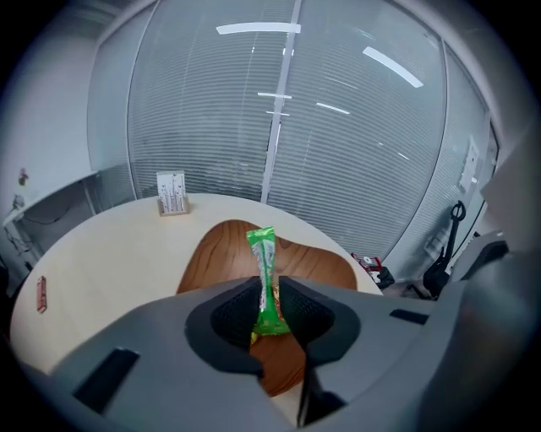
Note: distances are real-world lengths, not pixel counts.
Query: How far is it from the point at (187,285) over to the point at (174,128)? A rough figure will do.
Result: Approximately 839 millimeters.
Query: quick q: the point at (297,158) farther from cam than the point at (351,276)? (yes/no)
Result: Yes.
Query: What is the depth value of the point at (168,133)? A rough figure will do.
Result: Approximately 553 millimeters.
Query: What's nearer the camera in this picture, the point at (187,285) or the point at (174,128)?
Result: The point at (187,285).
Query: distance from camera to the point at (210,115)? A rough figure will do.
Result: Approximately 513 millimeters.
